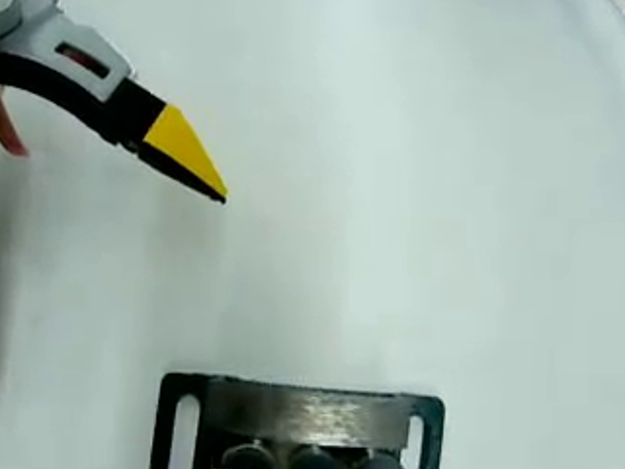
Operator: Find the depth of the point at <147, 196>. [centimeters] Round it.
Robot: 22 cm
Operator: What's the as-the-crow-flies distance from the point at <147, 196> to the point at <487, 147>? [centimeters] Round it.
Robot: 21 cm
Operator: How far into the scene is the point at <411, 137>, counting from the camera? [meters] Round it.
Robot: 0.25 m
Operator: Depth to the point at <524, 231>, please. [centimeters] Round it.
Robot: 23 cm
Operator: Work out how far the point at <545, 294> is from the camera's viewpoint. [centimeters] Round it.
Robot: 22 cm
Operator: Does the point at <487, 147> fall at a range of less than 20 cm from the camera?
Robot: No
